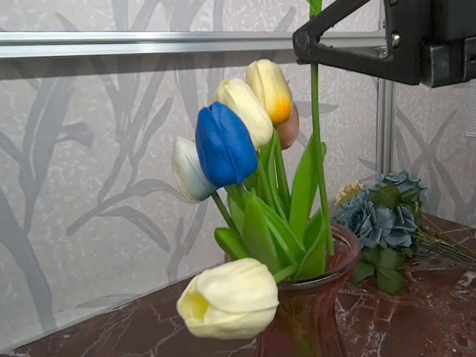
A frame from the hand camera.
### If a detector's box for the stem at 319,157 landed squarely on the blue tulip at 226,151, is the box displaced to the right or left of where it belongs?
left

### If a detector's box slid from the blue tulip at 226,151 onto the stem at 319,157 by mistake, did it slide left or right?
right

